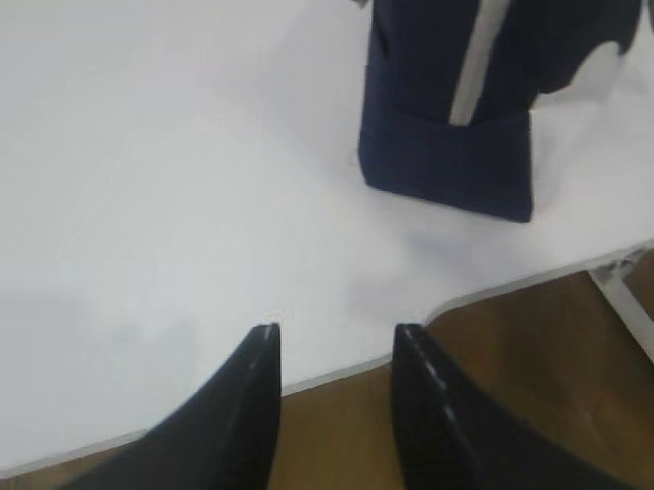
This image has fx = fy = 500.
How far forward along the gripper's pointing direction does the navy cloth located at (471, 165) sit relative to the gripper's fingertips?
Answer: 25.9 cm forward.
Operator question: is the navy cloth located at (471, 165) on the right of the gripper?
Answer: yes
